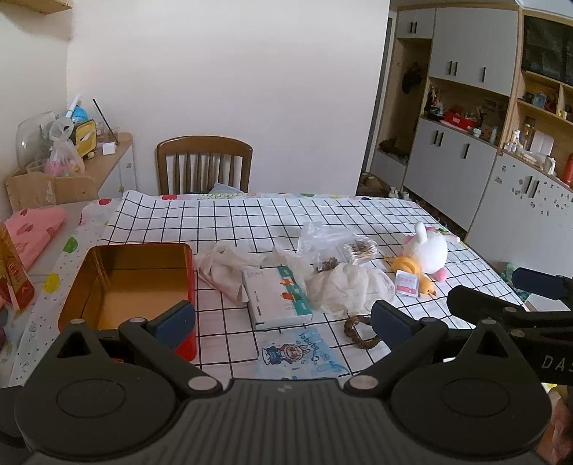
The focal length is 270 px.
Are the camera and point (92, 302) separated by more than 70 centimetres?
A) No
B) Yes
A
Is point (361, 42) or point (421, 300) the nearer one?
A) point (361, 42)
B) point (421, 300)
B
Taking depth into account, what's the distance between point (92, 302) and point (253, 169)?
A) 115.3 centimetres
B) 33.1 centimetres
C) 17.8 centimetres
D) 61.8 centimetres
A
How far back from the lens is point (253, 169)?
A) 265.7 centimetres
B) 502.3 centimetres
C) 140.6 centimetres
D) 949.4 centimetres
C
